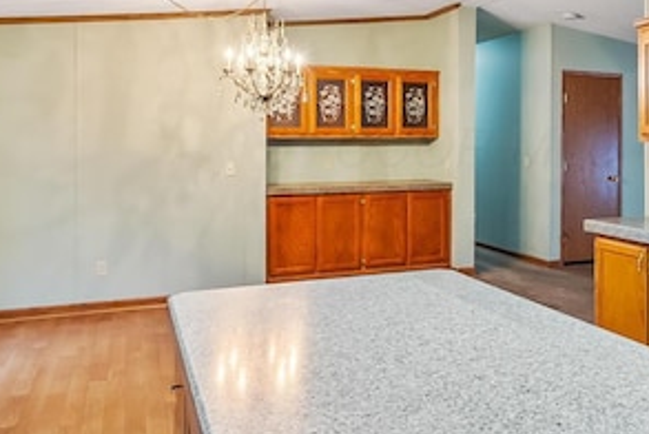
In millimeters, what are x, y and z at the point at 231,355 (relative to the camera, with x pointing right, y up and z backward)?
(-166, -262, -1534)

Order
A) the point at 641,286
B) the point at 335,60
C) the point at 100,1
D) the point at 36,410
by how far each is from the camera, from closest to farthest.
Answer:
the point at 641,286 → the point at 36,410 → the point at 100,1 → the point at 335,60

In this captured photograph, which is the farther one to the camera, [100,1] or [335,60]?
[335,60]

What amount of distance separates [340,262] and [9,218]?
8.28ft

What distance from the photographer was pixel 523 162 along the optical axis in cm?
788

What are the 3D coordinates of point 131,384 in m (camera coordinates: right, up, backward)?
(-1.01, -0.90, -4.51)

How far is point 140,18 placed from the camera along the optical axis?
613 centimetres

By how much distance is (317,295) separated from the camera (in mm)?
2071

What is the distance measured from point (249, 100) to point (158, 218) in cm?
119

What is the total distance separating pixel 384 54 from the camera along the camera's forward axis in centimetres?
705

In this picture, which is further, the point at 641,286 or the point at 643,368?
the point at 641,286

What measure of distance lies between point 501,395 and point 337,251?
550 centimetres

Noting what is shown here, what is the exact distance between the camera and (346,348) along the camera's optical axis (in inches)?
60.9

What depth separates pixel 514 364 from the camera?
1.37 metres

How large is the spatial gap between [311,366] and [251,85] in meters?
3.67

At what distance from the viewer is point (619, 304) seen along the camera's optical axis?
3497mm

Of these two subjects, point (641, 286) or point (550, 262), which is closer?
point (641, 286)

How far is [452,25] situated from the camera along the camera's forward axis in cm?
675

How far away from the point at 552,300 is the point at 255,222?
2.54m

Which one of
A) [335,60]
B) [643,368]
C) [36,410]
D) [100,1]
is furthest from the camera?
[335,60]

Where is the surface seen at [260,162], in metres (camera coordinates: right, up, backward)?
(-0.50, 0.47, -6.42)

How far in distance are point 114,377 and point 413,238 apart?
300 cm

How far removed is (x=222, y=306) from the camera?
77.1 inches
